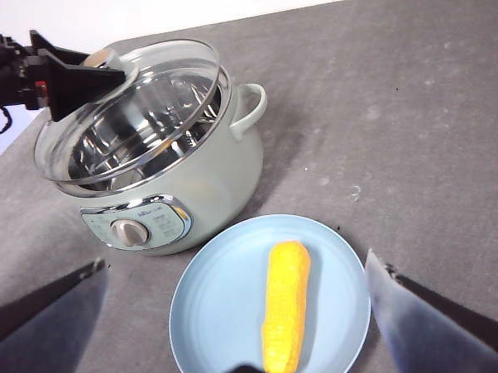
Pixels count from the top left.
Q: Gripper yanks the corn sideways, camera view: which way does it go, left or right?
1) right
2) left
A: 2
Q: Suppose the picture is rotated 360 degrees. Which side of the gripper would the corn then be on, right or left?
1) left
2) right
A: 2
